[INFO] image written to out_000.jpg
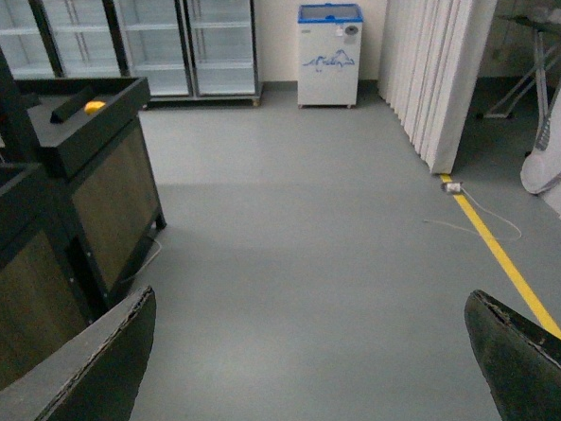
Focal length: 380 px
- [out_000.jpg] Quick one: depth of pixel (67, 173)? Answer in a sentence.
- It's roughly 101.1 centimetres from the lens.
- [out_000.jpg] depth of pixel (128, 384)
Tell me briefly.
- Estimated at 8.4 centimetres.
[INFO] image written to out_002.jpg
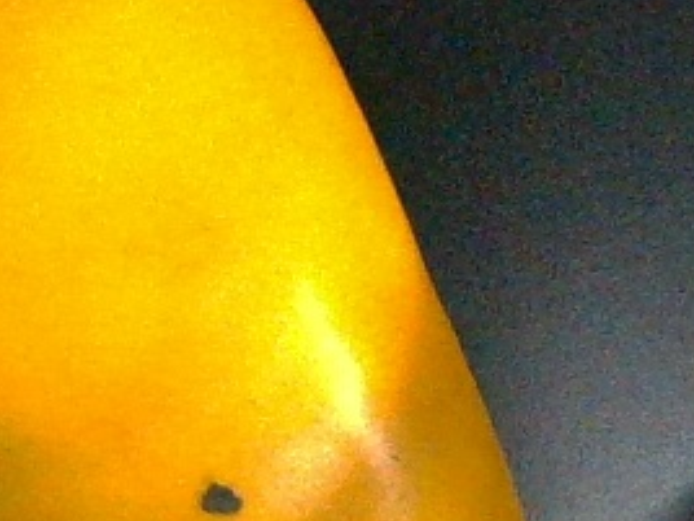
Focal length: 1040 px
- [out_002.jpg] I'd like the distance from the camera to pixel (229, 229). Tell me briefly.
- 8.0 centimetres or so.
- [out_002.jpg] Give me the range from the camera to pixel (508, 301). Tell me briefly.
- Looks like 13.9 centimetres.
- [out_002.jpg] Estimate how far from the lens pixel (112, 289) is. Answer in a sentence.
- The camera is 7.8 centimetres from pixel (112, 289).
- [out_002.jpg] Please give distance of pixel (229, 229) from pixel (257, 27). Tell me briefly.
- Somewhere around 1.8 centimetres.
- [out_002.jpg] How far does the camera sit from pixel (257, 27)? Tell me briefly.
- Roughly 8.7 centimetres.
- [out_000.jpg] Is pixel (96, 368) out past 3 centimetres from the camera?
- Yes.
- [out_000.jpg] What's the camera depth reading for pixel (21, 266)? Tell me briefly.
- 86.4 centimetres or so.
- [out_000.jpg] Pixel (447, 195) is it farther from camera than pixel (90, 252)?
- Yes.
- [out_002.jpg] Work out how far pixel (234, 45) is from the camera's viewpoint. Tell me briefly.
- Depth: 8.4 centimetres.
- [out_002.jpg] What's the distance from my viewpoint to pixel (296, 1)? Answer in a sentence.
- It's roughly 9.5 centimetres from the lens.
